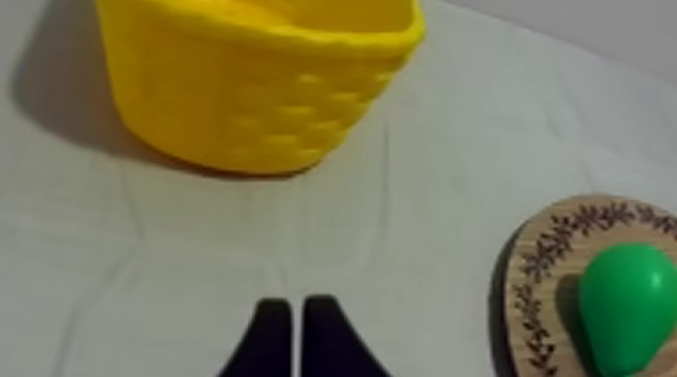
**What's the z-distance of the spot at pixel (250, 101) from the camera? Use a full sentence.**
The camera depth at the spot at pixel (250, 101) is 36.3 cm.

**What's the length of the vector from the spot at pixel (149, 107) to the spot at pixel (227, 108)? Use a full sentence.**
As the crow flies, the spot at pixel (149, 107) to the spot at pixel (227, 108) is 4.9 cm.

**Where in the image do you see the pear, and how far from the camera (in cm)?**
(624, 310), 37.1 cm

